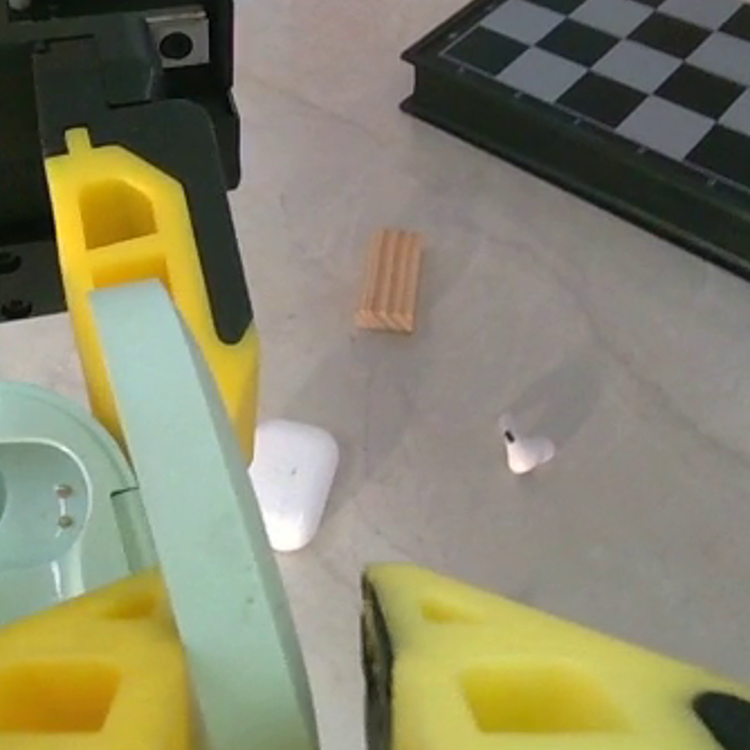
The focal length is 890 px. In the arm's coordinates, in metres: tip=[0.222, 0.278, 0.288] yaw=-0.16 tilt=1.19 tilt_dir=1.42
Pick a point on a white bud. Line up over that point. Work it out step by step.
White bud: at (526, 456)
Going straight down, the gripper lands at: (293, 609)
Error right in the picture ≈ 0.098 m
Error up in the picture ≈ 0.170 m
Picture right, in the arm's axes = (cos(yaw), sin(yaw)) = (cos(-0.16), sin(-0.16)) = (0.987, -0.159)
Picture up, in the arm's axes = (-sin(yaw), cos(yaw)) = (0.159, 0.987)
Move = error right · picture right + error up · picture up = 0.098 · (0.987, -0.159) + 0.170 · (0.159, 0.987) = (0.124, 0.152) m
New position = tip + move = (0.222, 0.278) + (0.124, 0.152) = (0.346, 0.430) m
Length of the move = √(0.124² + 0.152²) = 0.196 m
Lined up to begin with (within 0.02 m)? 0.196 ≥ 0.02, so no
